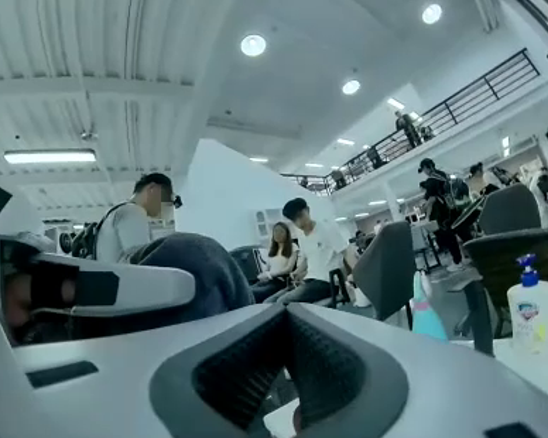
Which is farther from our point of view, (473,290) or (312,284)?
(312,284)

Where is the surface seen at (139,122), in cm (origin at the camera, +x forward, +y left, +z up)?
(222.9, 165.8, 114.5)

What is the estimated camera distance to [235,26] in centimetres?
116.8

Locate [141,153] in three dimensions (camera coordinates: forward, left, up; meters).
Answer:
(2.856, 1.988, 0.951)

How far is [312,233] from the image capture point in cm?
158.4

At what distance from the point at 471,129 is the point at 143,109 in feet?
20.701

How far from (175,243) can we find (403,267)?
3.223 ft

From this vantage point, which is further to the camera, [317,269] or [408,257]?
[317,269]

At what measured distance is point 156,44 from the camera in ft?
4.439

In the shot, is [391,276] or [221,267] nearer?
[221,267]

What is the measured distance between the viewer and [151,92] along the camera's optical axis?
5.595ft

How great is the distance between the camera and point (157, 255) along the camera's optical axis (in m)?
0.150

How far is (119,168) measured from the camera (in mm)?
3083

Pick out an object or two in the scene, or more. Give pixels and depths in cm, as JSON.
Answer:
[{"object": "cloth", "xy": [197, 270], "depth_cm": 15.4}]

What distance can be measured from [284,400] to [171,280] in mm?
1250

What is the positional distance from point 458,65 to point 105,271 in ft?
21.968

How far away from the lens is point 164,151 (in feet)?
9.710

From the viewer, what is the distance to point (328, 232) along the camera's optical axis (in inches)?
61.40
